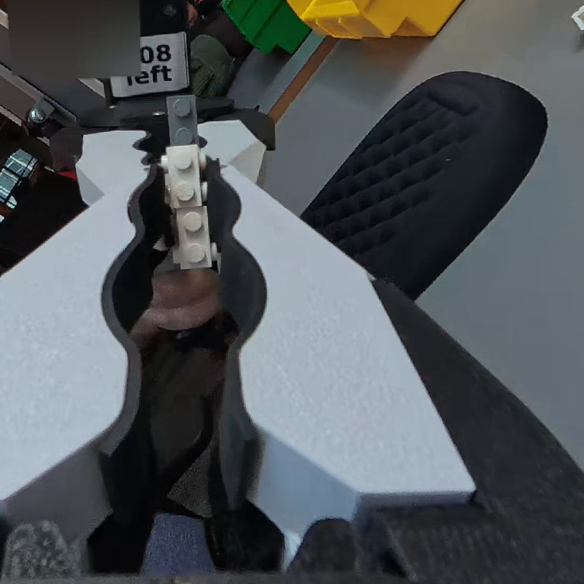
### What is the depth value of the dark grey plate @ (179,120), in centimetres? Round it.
15 centimetres

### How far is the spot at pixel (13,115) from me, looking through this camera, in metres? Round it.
0.73 metres

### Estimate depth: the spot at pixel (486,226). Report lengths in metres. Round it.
0.24 metres

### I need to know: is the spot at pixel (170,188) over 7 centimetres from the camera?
yes

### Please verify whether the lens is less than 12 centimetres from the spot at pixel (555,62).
no

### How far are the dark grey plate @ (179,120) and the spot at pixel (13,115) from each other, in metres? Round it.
0.71 metres

